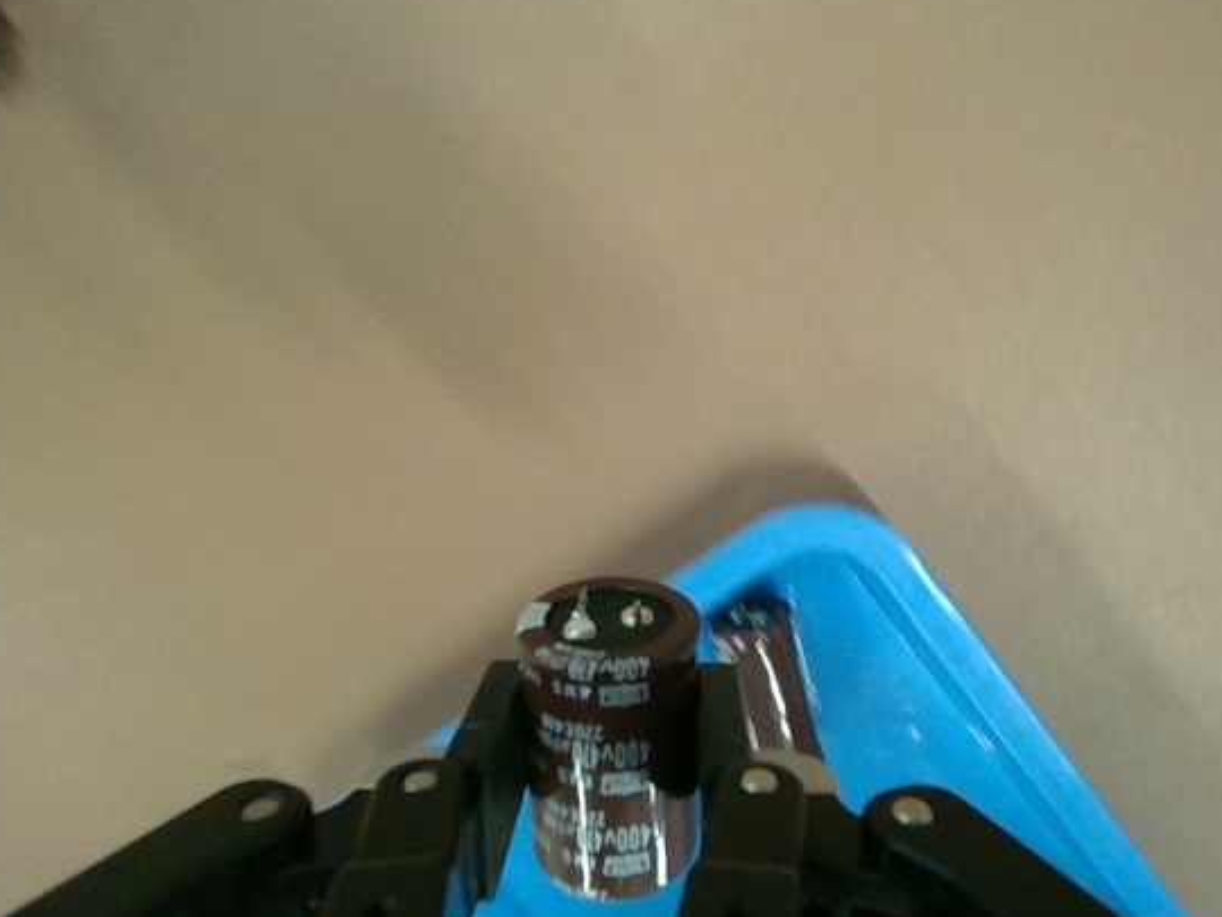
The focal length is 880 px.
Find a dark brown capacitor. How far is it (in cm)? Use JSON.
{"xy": [603, 675], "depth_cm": 13.0}
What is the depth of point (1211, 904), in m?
0.320
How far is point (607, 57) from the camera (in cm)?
28.1
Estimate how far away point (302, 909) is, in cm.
10.6
